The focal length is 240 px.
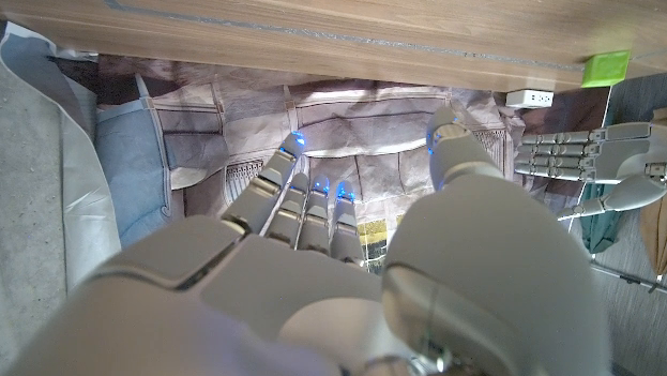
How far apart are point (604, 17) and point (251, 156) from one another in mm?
732

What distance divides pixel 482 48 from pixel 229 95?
0.609 metres

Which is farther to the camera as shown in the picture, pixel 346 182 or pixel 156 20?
pixel 346 182

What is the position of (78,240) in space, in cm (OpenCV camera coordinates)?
(-58.9, 11.3, 55.9)

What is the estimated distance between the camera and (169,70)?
0.629 m

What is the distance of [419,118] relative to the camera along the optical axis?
847 mm

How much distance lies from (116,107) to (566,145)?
96.3 centimetres

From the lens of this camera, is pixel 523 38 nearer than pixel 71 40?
Yes

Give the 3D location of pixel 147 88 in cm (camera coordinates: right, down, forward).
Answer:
(-47.0, -23.2, 61.7)

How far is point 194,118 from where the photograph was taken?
2.148ft

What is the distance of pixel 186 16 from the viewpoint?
40.6 centimetres

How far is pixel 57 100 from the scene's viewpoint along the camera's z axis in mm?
503

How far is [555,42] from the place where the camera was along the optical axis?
1.516 ft

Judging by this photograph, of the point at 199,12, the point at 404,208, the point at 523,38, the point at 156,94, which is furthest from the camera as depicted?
the point at 404,208

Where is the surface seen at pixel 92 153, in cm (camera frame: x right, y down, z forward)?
(-52.9, -6.9, 53.6)

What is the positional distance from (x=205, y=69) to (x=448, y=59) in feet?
2.018

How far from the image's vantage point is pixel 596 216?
153.6cm

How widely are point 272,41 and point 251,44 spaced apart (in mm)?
53

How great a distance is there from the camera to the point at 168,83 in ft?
2.089

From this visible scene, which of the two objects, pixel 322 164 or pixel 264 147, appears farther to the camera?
pixel 322 164

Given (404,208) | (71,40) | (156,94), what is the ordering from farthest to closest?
(404,208) > (156,94) > (71,40)

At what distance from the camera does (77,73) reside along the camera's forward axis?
58.2 centimetres

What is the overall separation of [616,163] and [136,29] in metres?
0.858
